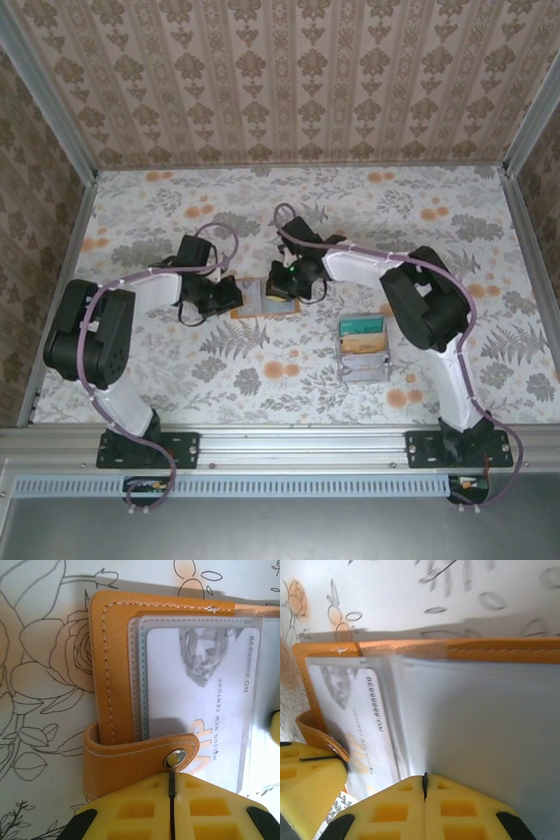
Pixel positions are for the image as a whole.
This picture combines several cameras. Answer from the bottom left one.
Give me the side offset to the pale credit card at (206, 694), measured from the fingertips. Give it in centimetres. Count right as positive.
1.4
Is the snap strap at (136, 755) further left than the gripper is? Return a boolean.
true
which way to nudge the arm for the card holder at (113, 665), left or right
left
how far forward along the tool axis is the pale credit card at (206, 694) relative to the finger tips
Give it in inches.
0.6
